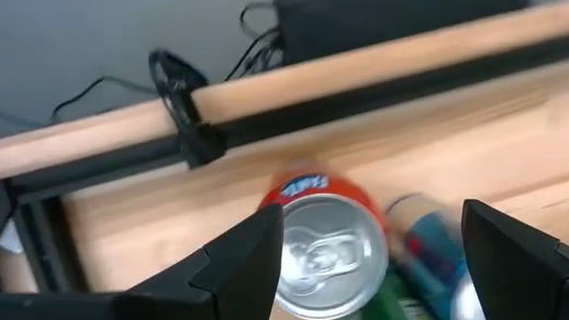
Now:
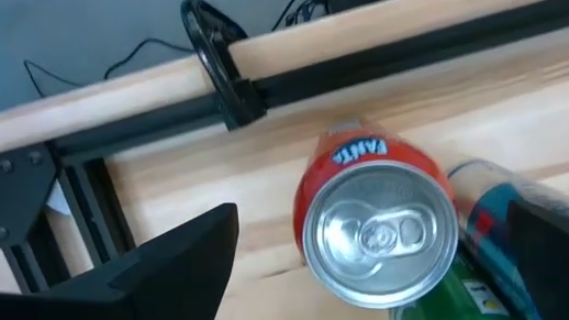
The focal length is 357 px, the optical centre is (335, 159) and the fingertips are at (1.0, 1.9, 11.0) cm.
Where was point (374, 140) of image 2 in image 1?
[318, 176]
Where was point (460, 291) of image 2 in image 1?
[395, 308]
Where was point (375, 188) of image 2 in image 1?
[317, 217]
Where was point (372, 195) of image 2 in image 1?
[314, 223]
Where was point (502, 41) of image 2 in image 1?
[429, 93]
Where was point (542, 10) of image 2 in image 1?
[459, 69]
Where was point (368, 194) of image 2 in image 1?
[311, 221]
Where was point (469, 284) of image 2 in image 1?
[403, 302]
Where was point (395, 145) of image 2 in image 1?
[336, 180]
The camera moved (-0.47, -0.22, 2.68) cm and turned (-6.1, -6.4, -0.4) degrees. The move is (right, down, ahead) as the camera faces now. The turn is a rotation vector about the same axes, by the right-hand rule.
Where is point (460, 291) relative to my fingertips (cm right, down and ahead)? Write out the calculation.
In image 1: (395, 308)
Lens distortion: small
Corrected for the turn = (395, 308) rotated by (6.1, 6.4, 0.4) degrees = (433, 269)
Shift in x = 433 - 460 = -27 px
Pixels from centre = 433 - 335 = 98 px
Depth = (focal length * move right - pixels from centre * move ahead) / shift = (357 * (-0.47) - 98 * 2.68) / (-27) = (-167.79 - 262.64) / (-27) = -430.43 / (-27) = 15.9 cm
Right of the camera = (x - centre x) * depth / focal length = (460 - 335) * 15.9 / 357 = 5.6 cm
Down from the camera = (y - centre y) * depth / focal length = (291 - 159) * 15.9 / 357 = 5.9 cm
From the fingertips = (right, down, depth) - fingertips = (5.6, 5.9, 15.9) - (1.0, 1.9, 11.0) = (4.6, 4.0, 4.9) cm
If I closed now, would that point be between the fingertips? no
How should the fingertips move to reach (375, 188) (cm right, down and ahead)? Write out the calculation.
In image 1: (317, 217)
Lens distortion: small
Corrected for the turn = (317, 217) rotated by (6.1, 6.4, 0.4) degrees = (357, 179)
Shift in x = 357 - 375 = -18 px
Pixels from centre = 357 - 335 = 22 px
Depth = (focal length * move right - pixels from centre * move ahead) / shift = (357 * (-0.47) - 22 * 2.68) / (-18) = (-167.79 - 58.96) / (-18) = -226.75 / (-18) = 12.6 cm
Right of the camera = (x - centre x) * depth / focal length = (375 - 335) * 12.6 / 357 = 1.4 cm
Down from the camera = (y - centre y) * depth / focal length = (188 - 159) * 12.6 / 357 = 1.0 cm
From the fingertips = (right, down, depth) - fingertips = (1.4, 1.0, 12.6) - (1.0, 1.9, 11.0) = (0.4, -0.9, 1.6) cm
If I closed now, would that point be between the fingertips? no
